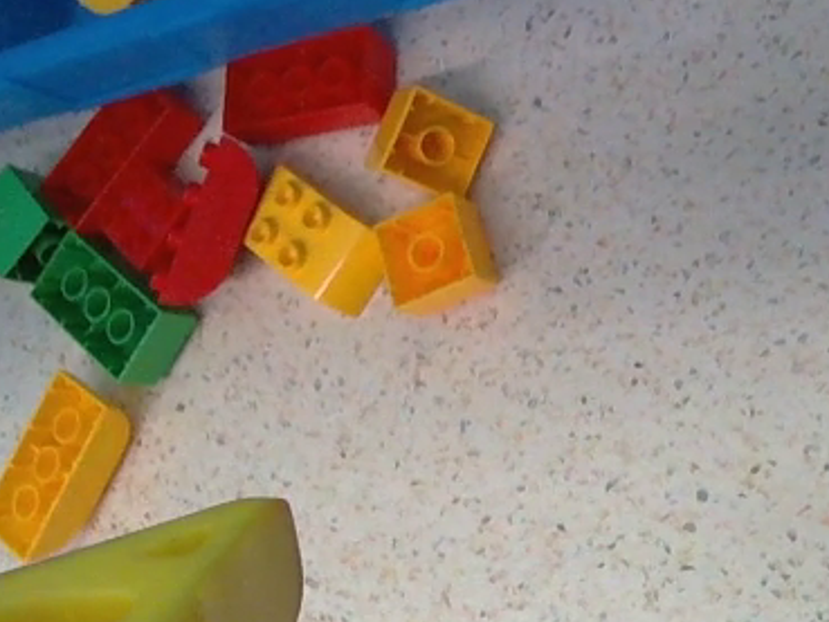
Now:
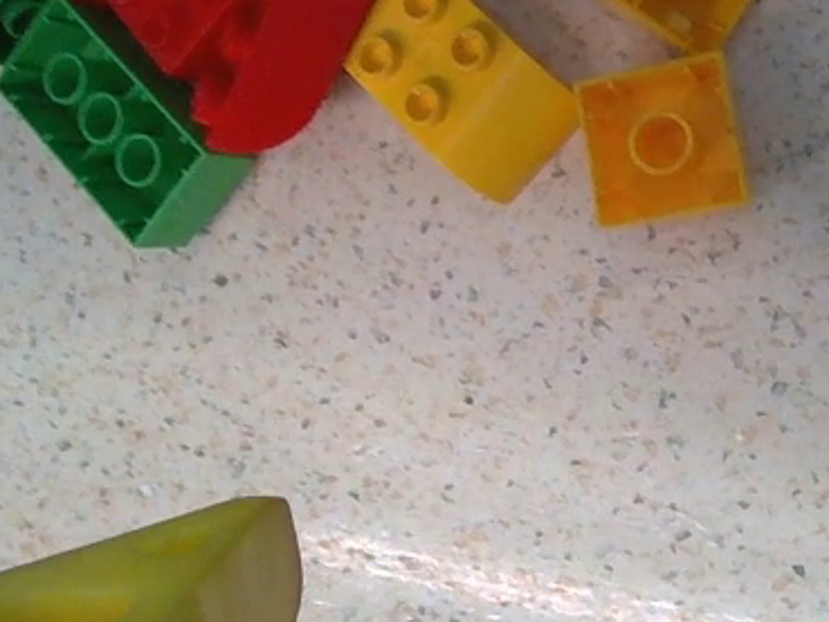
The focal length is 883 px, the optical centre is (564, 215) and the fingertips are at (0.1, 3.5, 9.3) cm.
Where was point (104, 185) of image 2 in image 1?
[100, 349]
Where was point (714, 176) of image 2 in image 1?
[456, 265]
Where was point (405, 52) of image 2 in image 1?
[278, 227]
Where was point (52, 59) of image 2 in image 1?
[67, 272]
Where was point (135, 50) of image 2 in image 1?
[119, 257]
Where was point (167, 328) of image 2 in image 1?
[145, 449]
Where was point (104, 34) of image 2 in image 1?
[100, 251]
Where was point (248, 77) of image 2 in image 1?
[182, 256]
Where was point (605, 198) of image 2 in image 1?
[396, 291]
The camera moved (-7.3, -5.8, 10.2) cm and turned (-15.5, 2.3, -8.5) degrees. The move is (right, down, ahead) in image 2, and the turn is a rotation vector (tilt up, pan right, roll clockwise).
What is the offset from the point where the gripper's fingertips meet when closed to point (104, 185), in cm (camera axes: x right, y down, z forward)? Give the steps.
Same point in image 1: (100, 349)
Lens distortion: small
Corrected for the turn = (100, 349) rotated by (15.5, -2.3, 8.5) degrees = (53, 35)
Shift in y = 35 - 185 = -150 px
Pixels from centre = 35 - 215 = -180 px
Depth = (focal length * move down - pixels from centre * move ahead) / shift = (883 * (-5.8) - (-180) * 10.2) / (-150) = (-5121.4 - (-1836)) / (-150) = -3285.4 / (-150) = 21.9 cm
Right of the camera = (x - centre x) * depth / focal length = (104 - 564) * 21.9 / 883 = -11.4 cm
Down from the camera = (y - centre y) * depth / focal length = (185 - 215) * 21.9 / 883 = -0.7 cm
From the fingertips = (right, down, depth) - fingertips = (-11.4, -0.7, 21.9) - (0.1, 3.5, 9.3) = (-11.5, -4.2, 12.6) cm
Is that point where the fingertips would close? no
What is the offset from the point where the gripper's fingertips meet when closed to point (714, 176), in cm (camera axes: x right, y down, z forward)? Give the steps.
Same point in image 1: (456, 265)
Lens distortion: small
Corrected for the turn = (456, 265) rotated by (15.5, -2.3, 8.5) degrees = (428, 4)
Shift in x = 428 - 714 = -286 px
Pixels from centre = 428 - 564 = -136 px
Depth = (focal length * move right - pixels from centre * move ahead) / shift = (883 * (-7.3) - (-136) * 10.2) / (-286) = (-6445.9 - (-1387.2)) / (-286) = -5058.7 / (-286) = 17.7 cm
Right of the camera = (x - centre x) * depth / focal length = (714 - 564) * 17.7 / 883 = 3.0 cm
Down from the camera = (y - centre y) * depth / focal length = (176 - 215) * 17.7 / 883 = -0.8 cm
From the fingertips = (right, down, depth) - fingertips = (3.0, -0.8, 17.7) - (0.1, 3.5, 9.3) = (2.9, -4.3, 8.4) cm
Is that point where the fingertips would close? no
